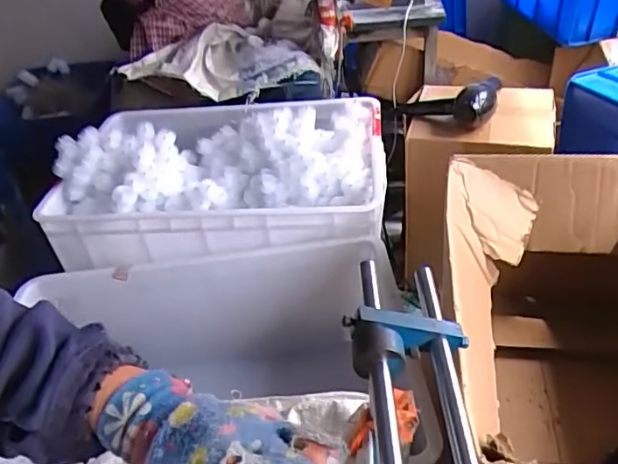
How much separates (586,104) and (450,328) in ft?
3.19

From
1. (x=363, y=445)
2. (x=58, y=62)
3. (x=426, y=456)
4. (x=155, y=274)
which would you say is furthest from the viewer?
(x=58, y=62)

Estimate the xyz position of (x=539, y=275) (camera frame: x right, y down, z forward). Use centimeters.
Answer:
(39.8, 7.5, 97.4)

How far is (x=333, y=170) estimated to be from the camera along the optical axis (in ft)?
3.33

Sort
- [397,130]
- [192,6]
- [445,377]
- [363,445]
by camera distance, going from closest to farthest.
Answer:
1. [445,377]
2. [363,445]
3. [192,6]
4. [397,130]

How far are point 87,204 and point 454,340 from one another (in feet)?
2.72

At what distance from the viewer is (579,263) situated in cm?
91.4

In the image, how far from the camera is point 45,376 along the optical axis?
344 millimetres

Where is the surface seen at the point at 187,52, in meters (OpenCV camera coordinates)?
(-0.279, -0.412, 1.298)

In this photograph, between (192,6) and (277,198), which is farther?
(192,6)

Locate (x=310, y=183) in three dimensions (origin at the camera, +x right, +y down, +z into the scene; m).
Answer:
(0.002, -0.087, 1.011)

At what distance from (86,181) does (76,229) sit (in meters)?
0.12

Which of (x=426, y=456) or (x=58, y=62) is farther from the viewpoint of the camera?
(x=58, y=62)

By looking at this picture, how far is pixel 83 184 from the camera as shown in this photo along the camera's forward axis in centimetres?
105.5

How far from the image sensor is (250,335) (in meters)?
1.08

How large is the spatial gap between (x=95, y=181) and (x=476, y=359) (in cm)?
75.3

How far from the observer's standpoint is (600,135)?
1.18 meters

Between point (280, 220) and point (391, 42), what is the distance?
70.8 cm

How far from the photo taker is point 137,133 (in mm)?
1117

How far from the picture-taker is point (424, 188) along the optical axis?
1352mm

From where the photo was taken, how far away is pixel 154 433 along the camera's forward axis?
31.8cm

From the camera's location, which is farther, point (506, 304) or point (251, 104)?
point (251, 104)

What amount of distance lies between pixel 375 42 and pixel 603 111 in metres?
0.56
